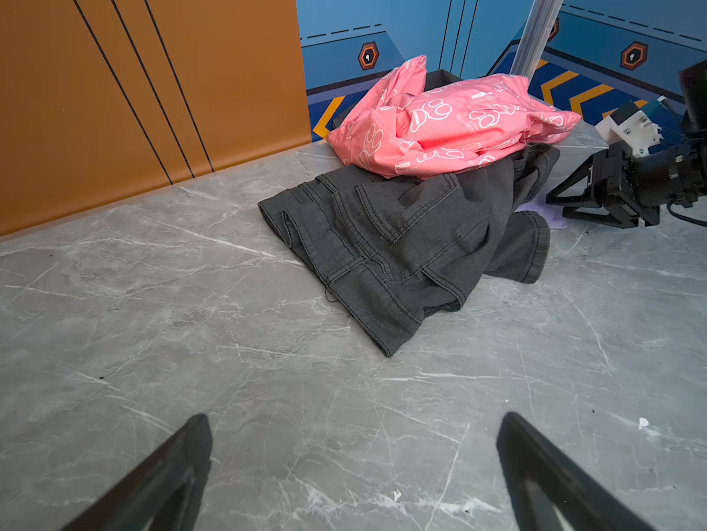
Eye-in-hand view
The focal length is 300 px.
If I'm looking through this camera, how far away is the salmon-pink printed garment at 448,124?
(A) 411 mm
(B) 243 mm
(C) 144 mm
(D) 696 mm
A

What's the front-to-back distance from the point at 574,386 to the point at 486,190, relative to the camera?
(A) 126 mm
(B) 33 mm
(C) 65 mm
C

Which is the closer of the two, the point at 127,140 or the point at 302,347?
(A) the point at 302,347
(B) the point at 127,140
A

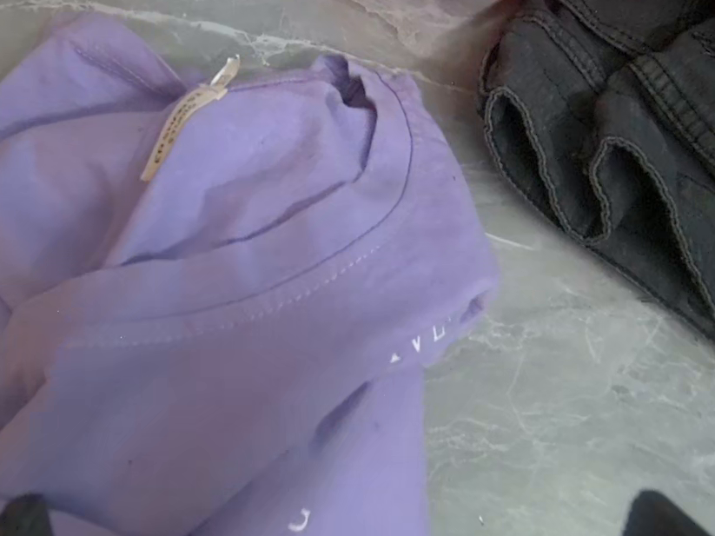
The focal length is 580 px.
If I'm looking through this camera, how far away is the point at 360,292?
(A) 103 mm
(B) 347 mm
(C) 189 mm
C

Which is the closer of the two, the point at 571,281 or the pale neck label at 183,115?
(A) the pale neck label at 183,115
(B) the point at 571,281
A

